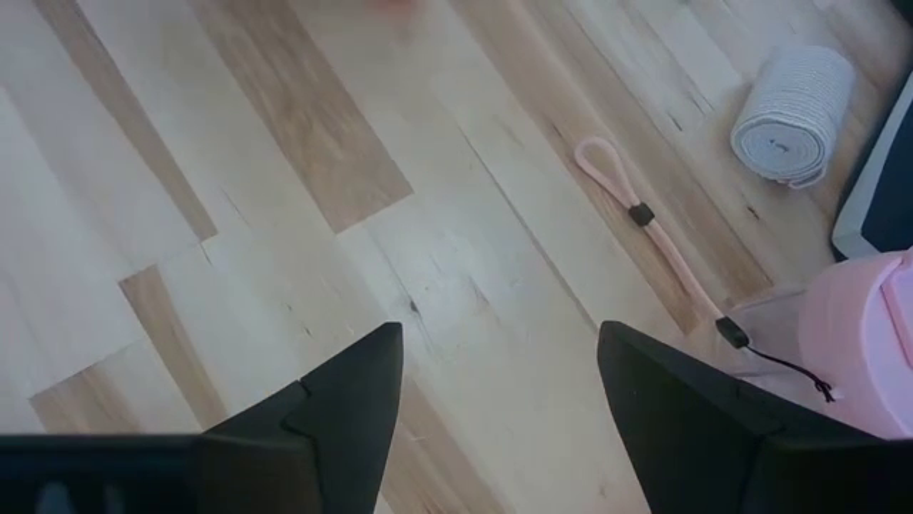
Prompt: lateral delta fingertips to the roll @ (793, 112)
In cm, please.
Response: 19.2 cm to the right

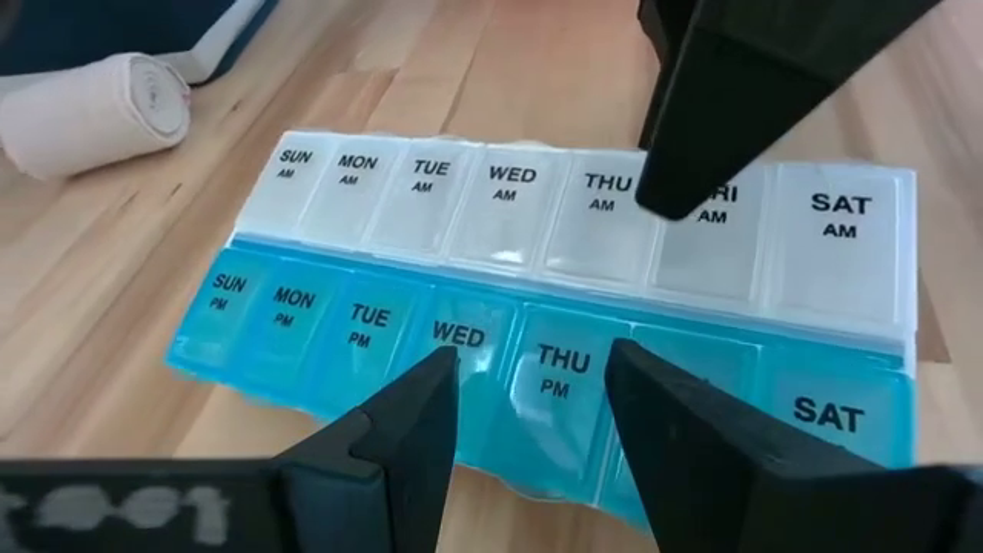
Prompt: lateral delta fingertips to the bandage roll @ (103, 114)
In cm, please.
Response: 19.3 cm to the left

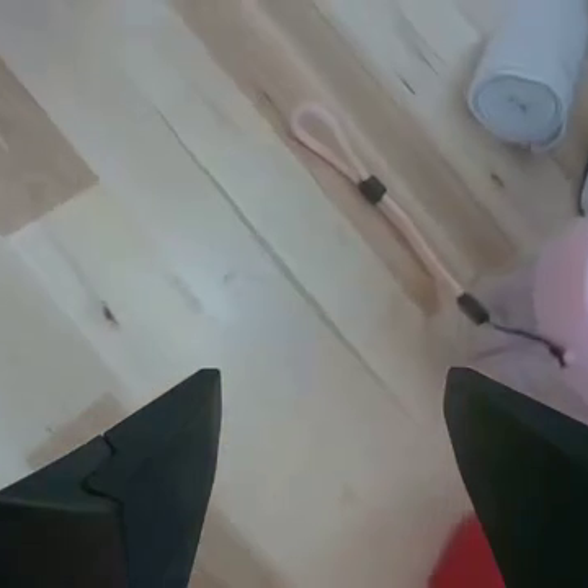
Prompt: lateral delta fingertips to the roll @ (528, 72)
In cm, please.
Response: 12.2 cm to the right

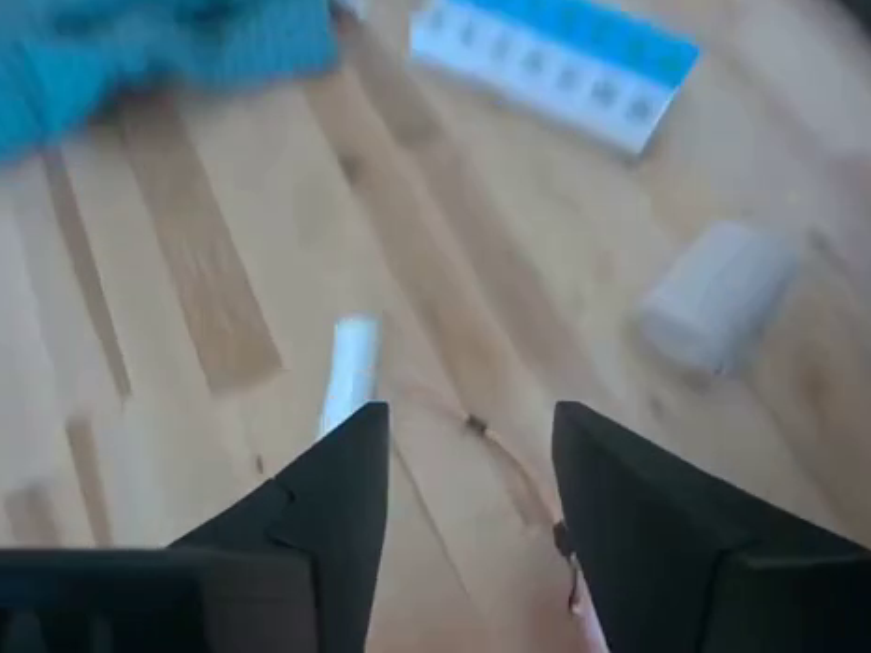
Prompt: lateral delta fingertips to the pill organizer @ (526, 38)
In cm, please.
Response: 6.8 cm to the right

